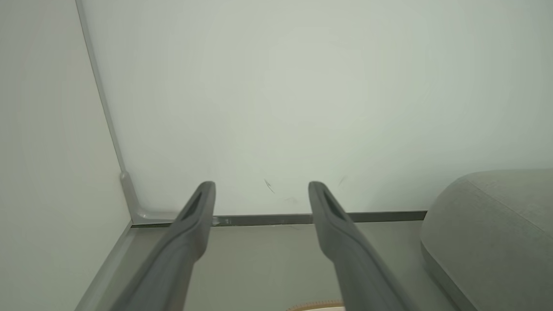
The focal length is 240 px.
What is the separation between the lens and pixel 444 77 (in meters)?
0.724

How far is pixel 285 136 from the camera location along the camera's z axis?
30.22 inches

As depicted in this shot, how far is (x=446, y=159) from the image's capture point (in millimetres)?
843

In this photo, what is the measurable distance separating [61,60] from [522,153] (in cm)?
147.3

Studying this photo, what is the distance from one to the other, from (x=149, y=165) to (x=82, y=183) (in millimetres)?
218

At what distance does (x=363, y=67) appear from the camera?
2.305 ft

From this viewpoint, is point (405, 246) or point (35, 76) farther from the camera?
point (405, 246)

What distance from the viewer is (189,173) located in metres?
0.788

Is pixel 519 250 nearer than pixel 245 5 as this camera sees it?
Yes

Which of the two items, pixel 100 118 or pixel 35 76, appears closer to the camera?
pixel 35 76

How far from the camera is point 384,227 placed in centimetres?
90.5

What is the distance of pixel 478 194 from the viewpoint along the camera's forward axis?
1.752 feet

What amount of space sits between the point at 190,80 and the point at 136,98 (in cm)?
17.6

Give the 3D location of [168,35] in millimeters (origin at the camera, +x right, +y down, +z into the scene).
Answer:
(-297, -330, 640)

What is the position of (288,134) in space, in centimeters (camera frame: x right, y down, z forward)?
(3.9, -6.7, 76.6)

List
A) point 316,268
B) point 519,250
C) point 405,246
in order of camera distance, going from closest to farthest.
point 519,250
point 316,268
point 405,246

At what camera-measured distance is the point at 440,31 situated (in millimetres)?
670

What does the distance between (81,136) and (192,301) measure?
20.66 inches

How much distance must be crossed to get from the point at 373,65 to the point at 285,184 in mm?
464

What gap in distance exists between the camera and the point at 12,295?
35.6cm

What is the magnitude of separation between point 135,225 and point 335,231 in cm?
92.4

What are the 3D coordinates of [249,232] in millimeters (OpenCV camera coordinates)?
(-99, 287, 847)

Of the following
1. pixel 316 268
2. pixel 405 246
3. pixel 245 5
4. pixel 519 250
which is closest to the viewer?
pixel 519 250
